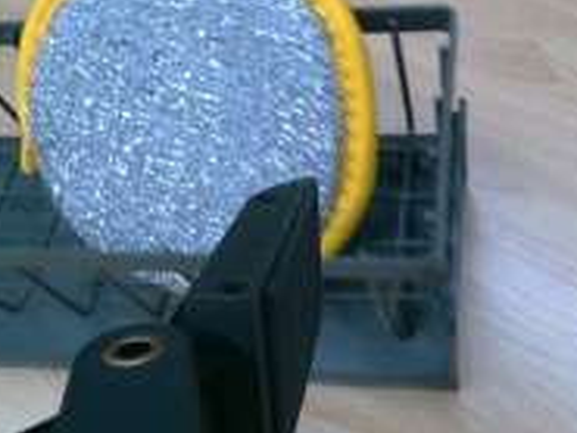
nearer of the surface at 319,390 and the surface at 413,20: the surface at 413,20
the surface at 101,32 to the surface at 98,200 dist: 2 in
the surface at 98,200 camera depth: 9 in
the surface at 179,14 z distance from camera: 8 in
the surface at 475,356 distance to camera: 10 in
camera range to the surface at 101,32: 8 in
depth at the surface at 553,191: 11 in
